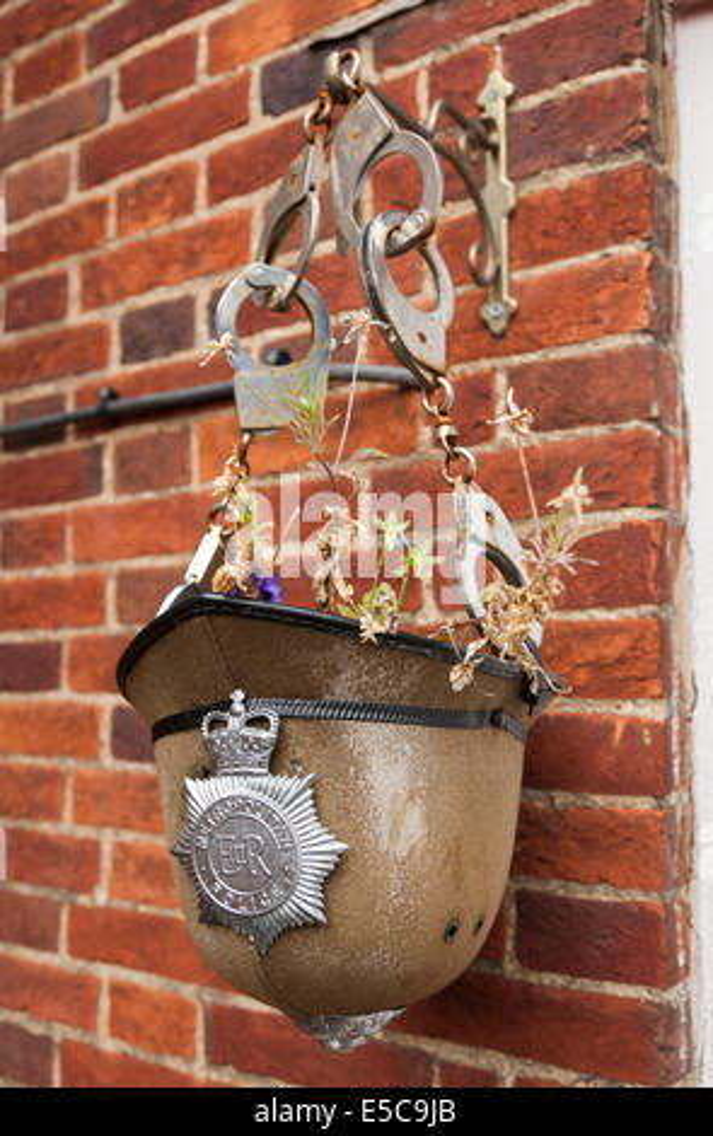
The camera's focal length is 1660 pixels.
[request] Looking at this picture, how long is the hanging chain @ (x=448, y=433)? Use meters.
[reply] 0.059 m
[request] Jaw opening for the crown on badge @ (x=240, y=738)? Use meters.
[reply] 0.040 m
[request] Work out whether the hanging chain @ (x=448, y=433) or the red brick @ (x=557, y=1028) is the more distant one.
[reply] The red brick
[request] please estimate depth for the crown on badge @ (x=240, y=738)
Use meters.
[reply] 0.849 m
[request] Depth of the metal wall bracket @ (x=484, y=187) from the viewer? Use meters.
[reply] 1.085 m
